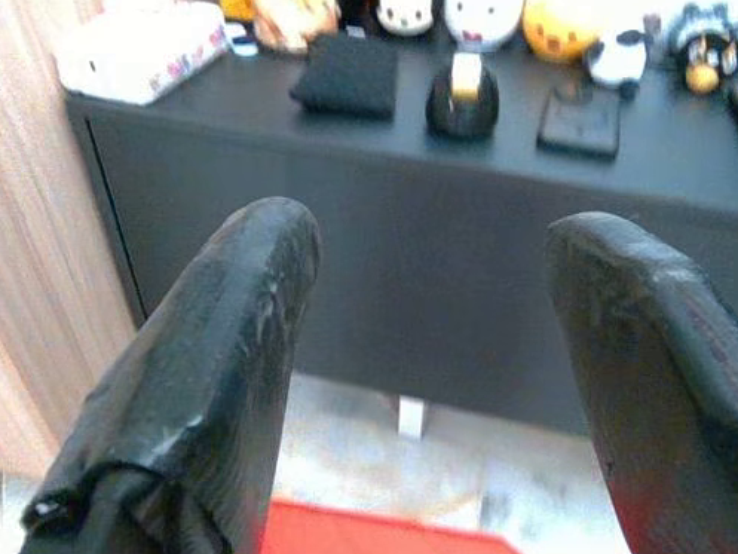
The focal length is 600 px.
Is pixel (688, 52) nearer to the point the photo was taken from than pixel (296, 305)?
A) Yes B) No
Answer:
B
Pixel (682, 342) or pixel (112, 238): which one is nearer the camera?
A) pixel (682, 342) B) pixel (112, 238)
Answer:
A
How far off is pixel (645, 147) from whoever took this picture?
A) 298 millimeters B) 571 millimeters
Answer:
B
